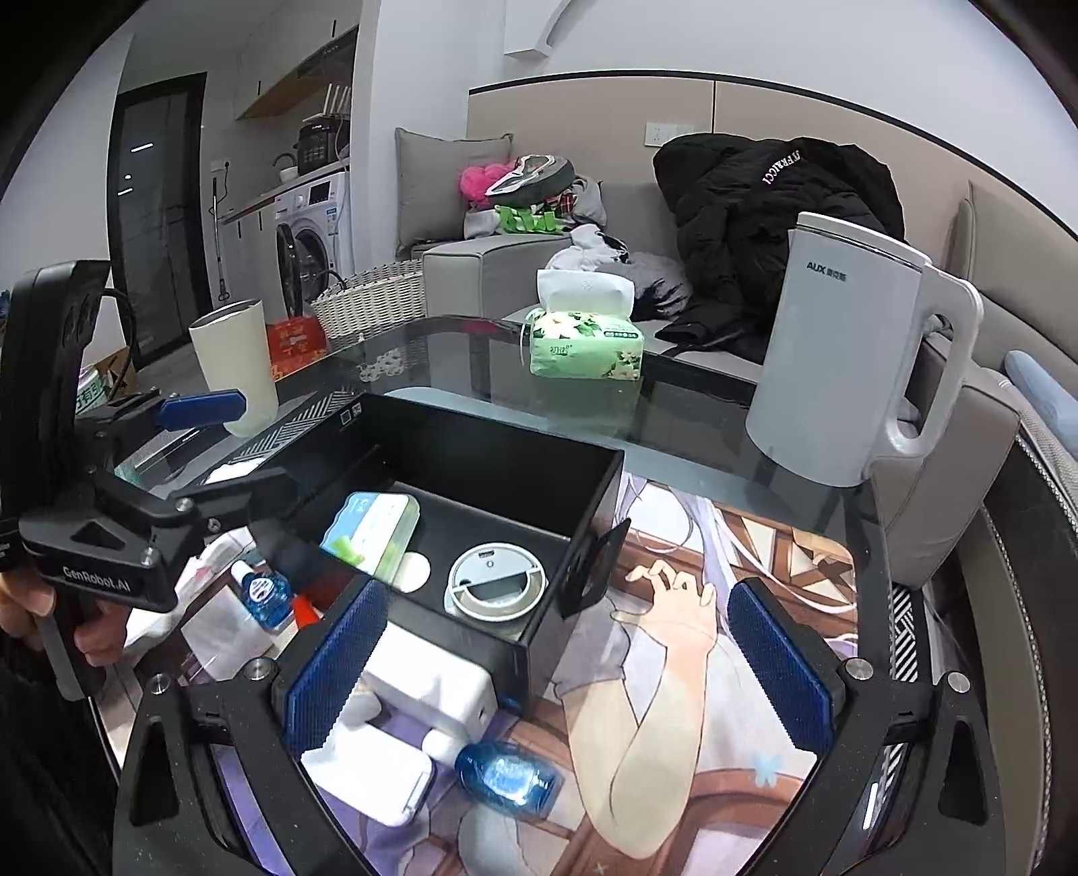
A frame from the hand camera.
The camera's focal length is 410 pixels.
Question: Does moving the teal-and-white case @ (x=371, y=526) to the image centre require increasing its x-coordinate?
A) no B) yes
Answer: B

Question: A robot computes the horizontal offset from the white AUX kettle to the beige tumbler in image pixels, with x increasing rightward. Is that offset negative or positive?
A) negative B) positive
Answer: A

Question: To stop the white AUX kettle from being pushed sideways into the white charger, which side of the white AUX kettle should a stopper go on, left or right, as the camera sees it?
A) right B) left
Answer: B

Question: With pixel columns counted from the left edge, is the centre column minus the beige tumbler's column negative or positive?
A) negative B) positive
Answer: B

Question: Counting items across the picture from one side, which side, right or left, should you count from for the white charger to be counted before the blue bottle @ (x=263, y=590)?
A) right B) left
Answer: A

